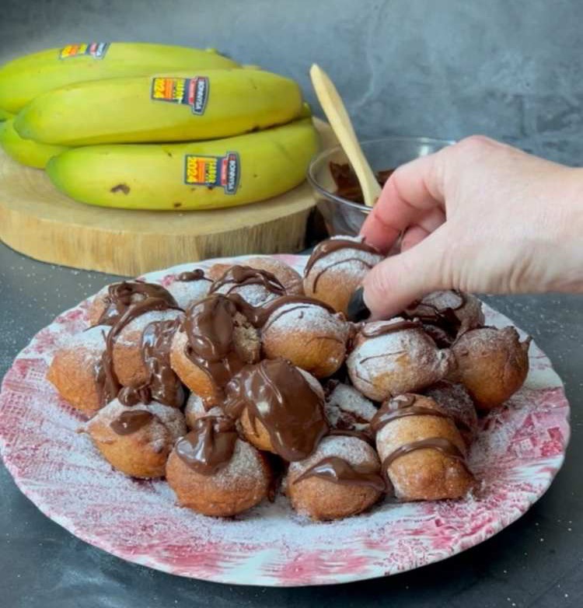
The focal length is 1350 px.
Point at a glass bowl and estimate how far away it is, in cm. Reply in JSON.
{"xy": [378, 162], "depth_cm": 84.3}
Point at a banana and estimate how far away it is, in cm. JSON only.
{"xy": [161, 109], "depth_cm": 80.3}
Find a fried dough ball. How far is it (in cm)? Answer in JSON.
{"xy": [395, 359], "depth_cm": 56.2}
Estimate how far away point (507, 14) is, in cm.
87.0
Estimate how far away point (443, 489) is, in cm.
53.5
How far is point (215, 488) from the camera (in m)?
0.53
